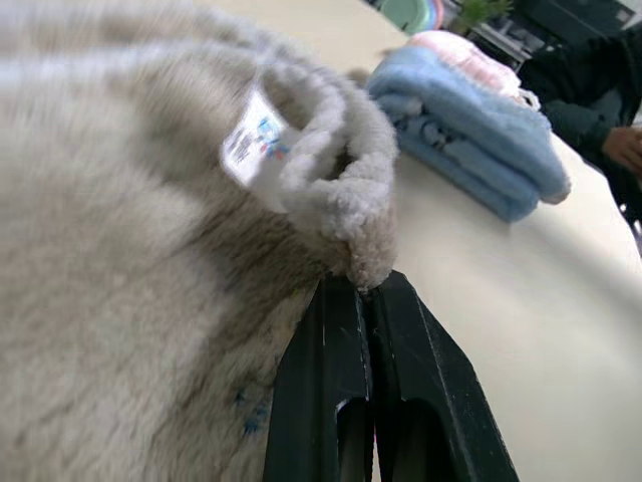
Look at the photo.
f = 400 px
What does the light blue towel located at (471, 130) measure lengthwise? In centimeters, please.
15.3
How far off is the light blue towel located at (471, 130) from whoever took this picture? In centimeters, please.
25.7
